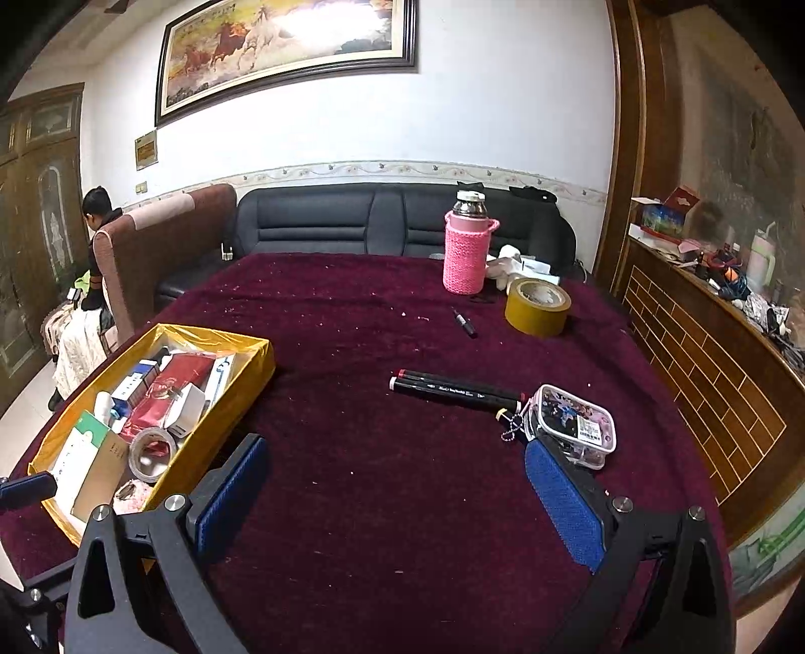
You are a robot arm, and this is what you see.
How far does the camera sit from the pink-sleeved bottle near (466, 252)? Roughly 51.0 centimeters
What's the actual width across the pink-sleeved bottle near (466, 252)? Roughly 8.1 centimeters
Tell me: the small pen near (466, 322) or the yellow-lined tray near (254, 383), which is nearer the camera? The yellow-lined tray
